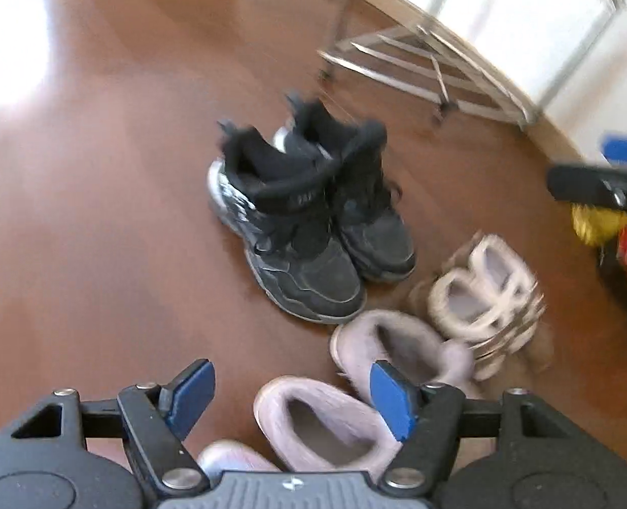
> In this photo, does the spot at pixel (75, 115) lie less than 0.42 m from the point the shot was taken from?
nope
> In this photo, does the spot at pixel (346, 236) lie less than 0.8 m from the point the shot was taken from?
yep
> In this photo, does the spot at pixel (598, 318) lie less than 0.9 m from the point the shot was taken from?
yep
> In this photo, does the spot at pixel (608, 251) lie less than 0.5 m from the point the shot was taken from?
nope
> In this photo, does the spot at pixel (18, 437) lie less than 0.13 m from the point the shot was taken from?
yep
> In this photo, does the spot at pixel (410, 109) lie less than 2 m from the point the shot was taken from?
yep
